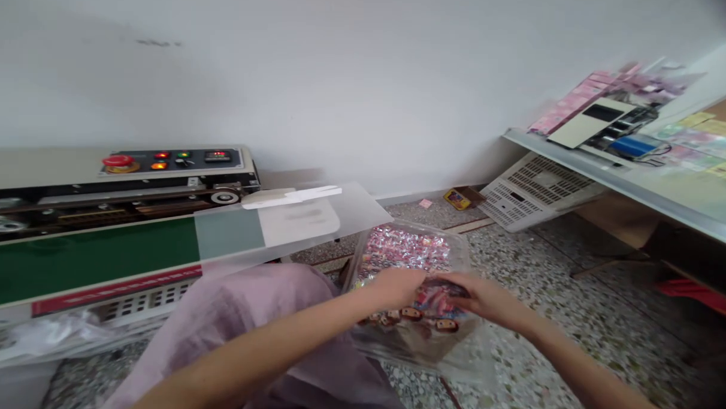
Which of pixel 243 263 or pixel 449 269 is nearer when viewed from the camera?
pixel 243 263

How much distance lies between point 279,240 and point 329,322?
0.222m

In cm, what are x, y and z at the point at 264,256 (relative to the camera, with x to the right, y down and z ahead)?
(-18.8, 13.1, 34.9)

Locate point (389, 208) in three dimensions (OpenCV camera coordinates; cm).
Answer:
(16.9, 3.6, 122.8)

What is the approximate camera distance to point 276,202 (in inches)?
17.56

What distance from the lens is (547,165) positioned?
1058 millimetres

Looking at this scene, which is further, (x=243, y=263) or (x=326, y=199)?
(x=326, y=199)

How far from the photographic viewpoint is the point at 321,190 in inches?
19.53

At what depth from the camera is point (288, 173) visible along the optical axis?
2.467ft

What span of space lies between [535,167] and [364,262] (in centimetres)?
124.6

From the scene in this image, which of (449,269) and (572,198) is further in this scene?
(572,198)

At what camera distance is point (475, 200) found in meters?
1.410

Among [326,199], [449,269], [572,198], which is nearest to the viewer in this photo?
[326,199]

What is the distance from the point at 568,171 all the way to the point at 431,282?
1198 millimetres

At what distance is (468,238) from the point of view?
1192mm

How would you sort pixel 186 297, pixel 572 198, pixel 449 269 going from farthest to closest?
pixel 572 198, pixel 449 269, pixel 186 297

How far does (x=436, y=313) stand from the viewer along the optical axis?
0.383 metres

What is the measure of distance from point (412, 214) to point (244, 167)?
1.026m

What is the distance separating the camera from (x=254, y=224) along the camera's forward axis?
393mm

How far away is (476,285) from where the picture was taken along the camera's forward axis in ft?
1.017

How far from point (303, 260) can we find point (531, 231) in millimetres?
1649

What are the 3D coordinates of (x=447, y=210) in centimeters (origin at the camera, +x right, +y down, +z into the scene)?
(60.1, 5.3, 134.8)

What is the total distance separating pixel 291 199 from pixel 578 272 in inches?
74.54
